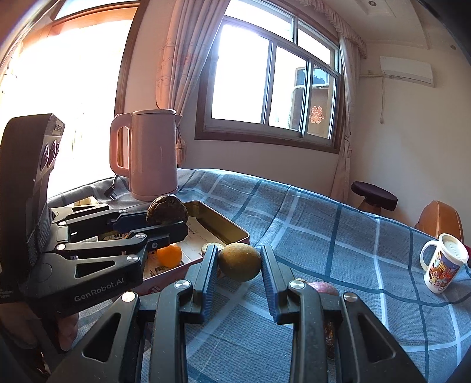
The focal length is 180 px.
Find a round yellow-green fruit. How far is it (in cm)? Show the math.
Location: (240, 262)
Edge pixels: (239, 242), (239, 282)
Size in pixels = 282 - 242 = 40 px
Actual size: about 2.6 cm
Distance = focal length * actual size / size in pixels = 180 * 2.6 / 40 = 11.7 cm
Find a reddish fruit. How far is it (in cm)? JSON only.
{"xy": [322, 287], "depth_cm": 14.4}
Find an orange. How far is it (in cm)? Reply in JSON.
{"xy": [169, 253], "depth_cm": 22.1}
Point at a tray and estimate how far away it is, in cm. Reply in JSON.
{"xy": [224, 224], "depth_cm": 29.4}
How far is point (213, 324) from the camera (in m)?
0.159
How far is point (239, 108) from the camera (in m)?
1.310
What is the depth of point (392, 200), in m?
1.355
